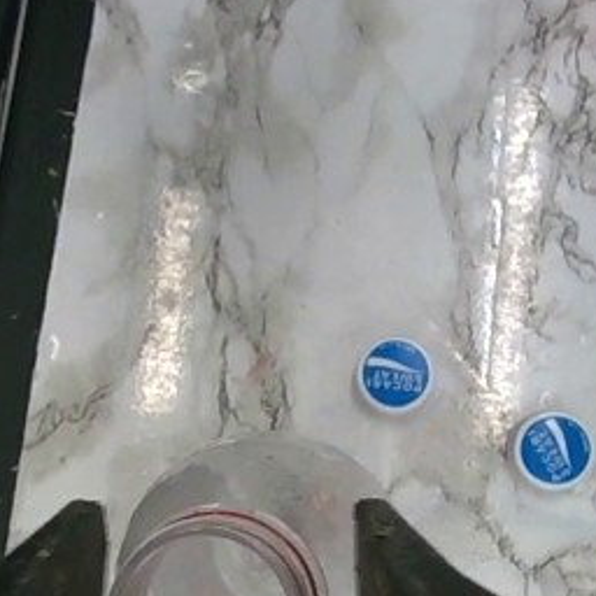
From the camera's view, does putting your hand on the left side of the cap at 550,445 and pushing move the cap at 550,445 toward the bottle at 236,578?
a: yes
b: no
b
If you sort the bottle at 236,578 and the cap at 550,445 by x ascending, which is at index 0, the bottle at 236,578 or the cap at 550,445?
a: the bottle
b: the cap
a
